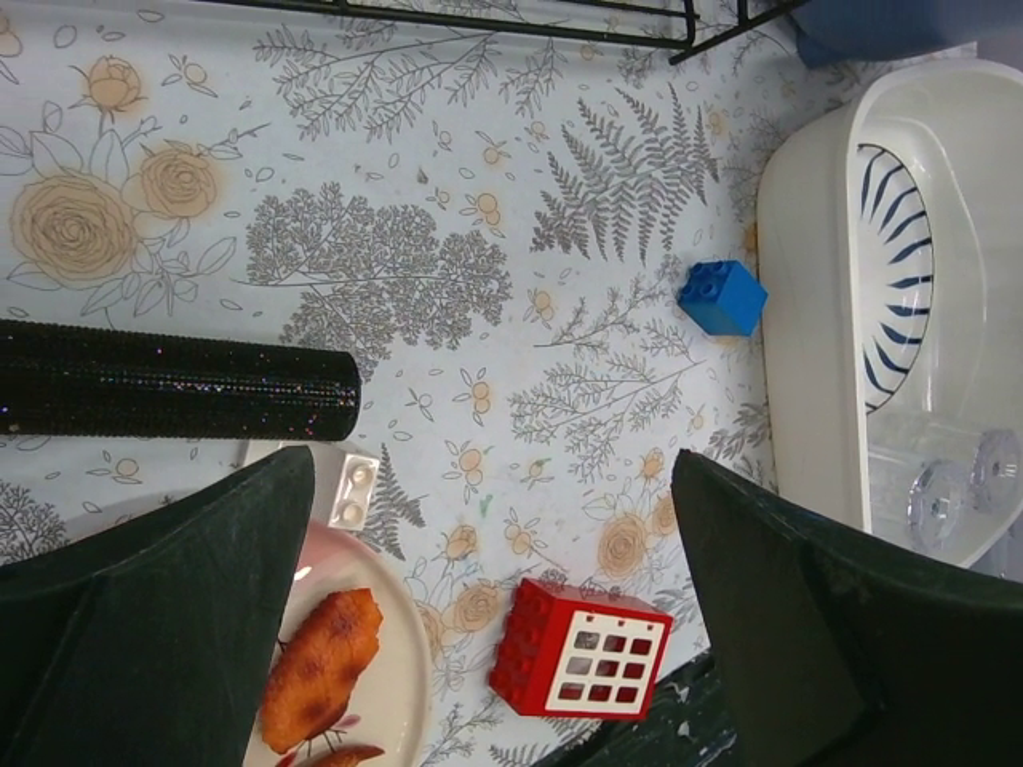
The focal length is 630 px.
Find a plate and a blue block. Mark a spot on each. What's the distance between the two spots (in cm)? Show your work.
Plate: pixel (897, 246), depth ≈ 50.5 cm
Blue block: pixel (723, 296), depth ≈ 37.2 cm
Difference across the image ≈ 20.0 cm
Depth difference = 50.5 - 37.2 = 13.3 cm
Straight-line distance = sqrt(difference across the image^2 + depth difference^2) = sqrt(20.0^2 + 13.3^2) = 24.0 cm
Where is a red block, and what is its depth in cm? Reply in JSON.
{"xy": [581, 654], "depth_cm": 33.9}
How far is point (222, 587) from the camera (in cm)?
10.2
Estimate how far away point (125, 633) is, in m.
0.08
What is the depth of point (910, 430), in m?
0.51
